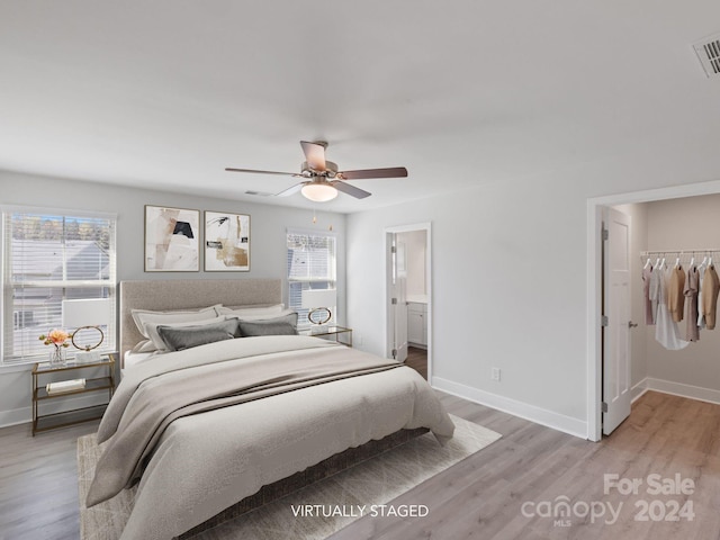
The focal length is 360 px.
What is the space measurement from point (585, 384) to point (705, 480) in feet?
3.06

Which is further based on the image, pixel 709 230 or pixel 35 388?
pixel 709 230

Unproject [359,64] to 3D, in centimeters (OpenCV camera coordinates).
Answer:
(0, -98, 169)

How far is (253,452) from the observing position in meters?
2.04

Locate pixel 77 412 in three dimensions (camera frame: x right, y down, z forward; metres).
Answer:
(-2.95, 1.48, 3.70)

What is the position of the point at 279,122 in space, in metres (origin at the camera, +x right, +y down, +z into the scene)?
(-0.53, -0.97, 2.33)

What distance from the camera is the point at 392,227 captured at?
5.10m

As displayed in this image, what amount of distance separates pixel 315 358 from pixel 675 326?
3.76 m

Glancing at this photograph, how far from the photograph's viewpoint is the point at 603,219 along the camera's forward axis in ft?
10.4

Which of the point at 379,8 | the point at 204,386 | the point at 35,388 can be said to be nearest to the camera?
the point at 379,8

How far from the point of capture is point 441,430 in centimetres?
299

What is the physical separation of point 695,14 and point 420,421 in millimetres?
2802

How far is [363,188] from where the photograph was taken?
13.4 feet

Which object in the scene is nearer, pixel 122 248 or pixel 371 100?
pixel 371 100

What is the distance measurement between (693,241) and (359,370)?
418cm

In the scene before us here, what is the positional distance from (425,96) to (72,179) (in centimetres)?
378

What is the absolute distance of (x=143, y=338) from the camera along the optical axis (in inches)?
155

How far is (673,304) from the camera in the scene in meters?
3.64

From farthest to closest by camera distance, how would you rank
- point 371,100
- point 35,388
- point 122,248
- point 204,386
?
point 122,248 → point 35,388 → point 204,386 → point 371,100

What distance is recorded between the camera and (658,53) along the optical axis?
159 cm

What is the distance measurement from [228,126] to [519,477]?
3.23 meters

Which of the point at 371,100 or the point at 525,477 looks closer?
the point at 371,100

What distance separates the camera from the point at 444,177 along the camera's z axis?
3.67 metres
